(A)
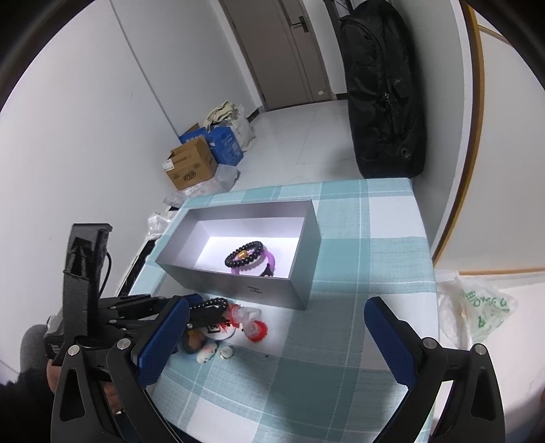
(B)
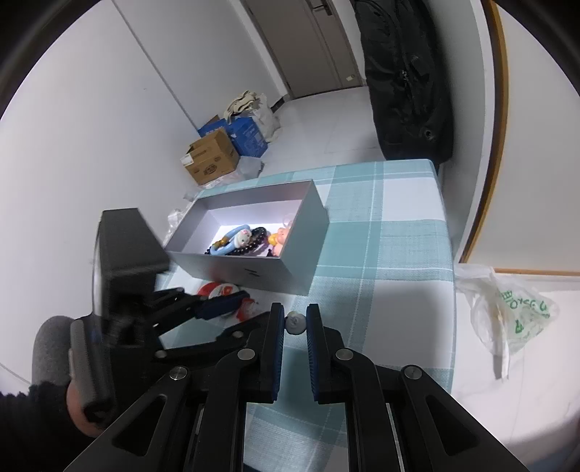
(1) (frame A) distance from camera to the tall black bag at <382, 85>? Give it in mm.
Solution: 266
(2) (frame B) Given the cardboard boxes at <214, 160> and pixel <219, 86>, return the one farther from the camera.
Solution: pixel <219, 86>
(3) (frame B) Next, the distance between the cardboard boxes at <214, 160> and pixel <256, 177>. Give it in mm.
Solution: 267
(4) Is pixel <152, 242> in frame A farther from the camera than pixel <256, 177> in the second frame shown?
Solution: No
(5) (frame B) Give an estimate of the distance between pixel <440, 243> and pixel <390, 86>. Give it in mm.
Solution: 301
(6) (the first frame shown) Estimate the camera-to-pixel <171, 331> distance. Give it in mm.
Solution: 82
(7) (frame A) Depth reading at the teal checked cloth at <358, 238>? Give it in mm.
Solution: 239
